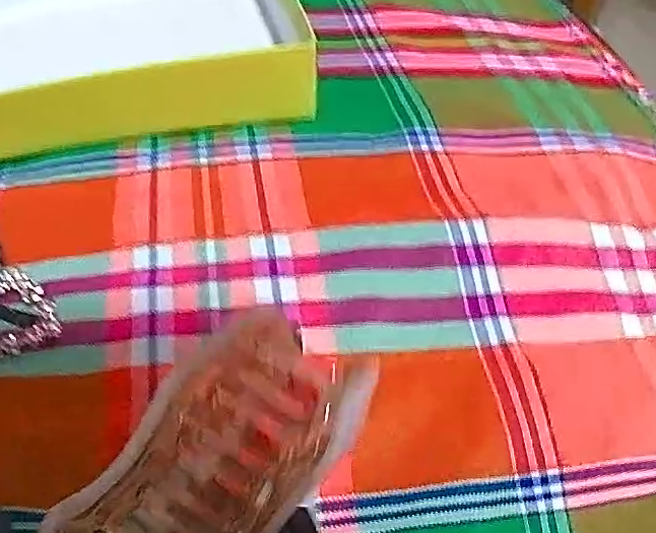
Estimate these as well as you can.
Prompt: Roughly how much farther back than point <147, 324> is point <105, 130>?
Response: About 1.8 in.

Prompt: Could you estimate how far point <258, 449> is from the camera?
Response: About 4.3 in.

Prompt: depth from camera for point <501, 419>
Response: About 6.5 in.

